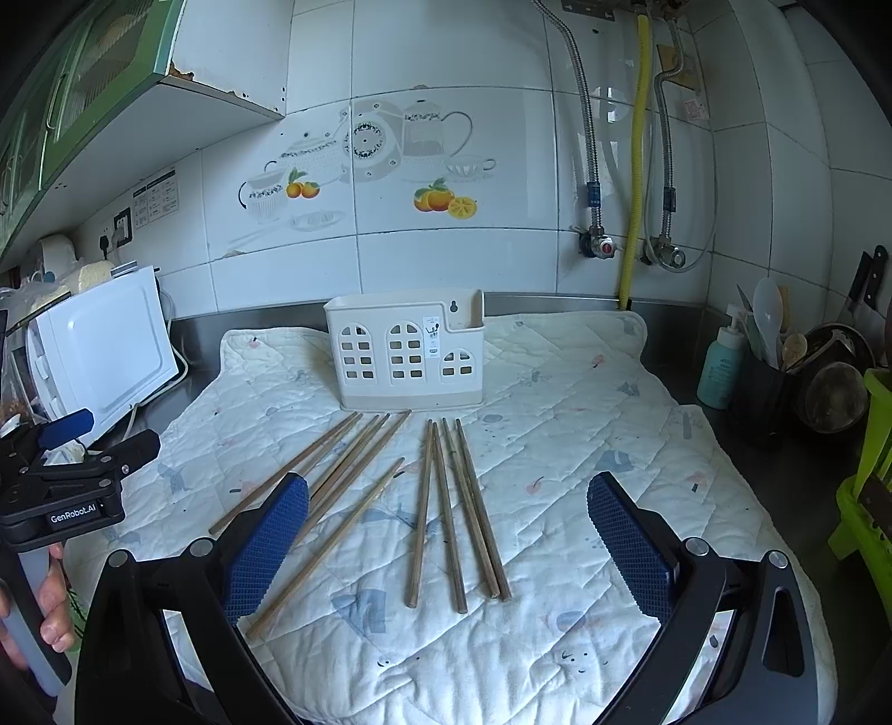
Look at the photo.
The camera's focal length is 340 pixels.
10cm of clearance, enough for the white utensil holder at <404, 351>? Write 1 for yes and 0 for no.
Answer:
0
